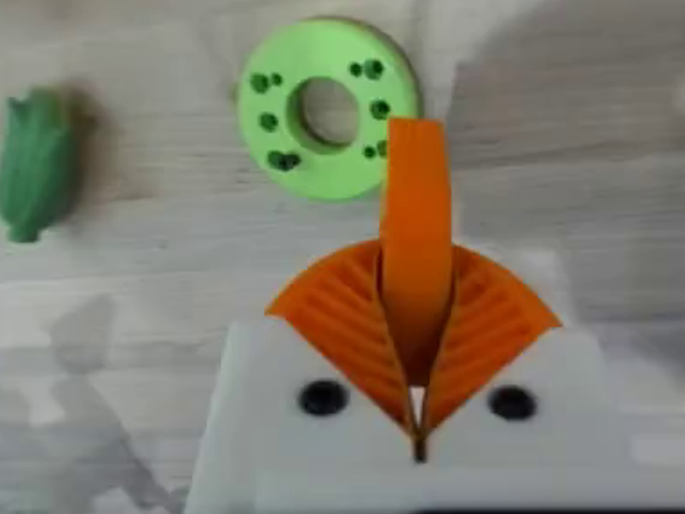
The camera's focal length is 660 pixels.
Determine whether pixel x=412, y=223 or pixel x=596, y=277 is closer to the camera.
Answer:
pixel x=412, y=223
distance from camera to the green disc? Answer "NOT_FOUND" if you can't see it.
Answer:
around 34 centimetres
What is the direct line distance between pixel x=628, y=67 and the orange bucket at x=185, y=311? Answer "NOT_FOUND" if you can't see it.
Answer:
NOT_FOUND
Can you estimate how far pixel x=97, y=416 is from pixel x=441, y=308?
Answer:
around 37 centimetres
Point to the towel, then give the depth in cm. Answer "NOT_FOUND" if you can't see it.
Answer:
NOT_FOUND
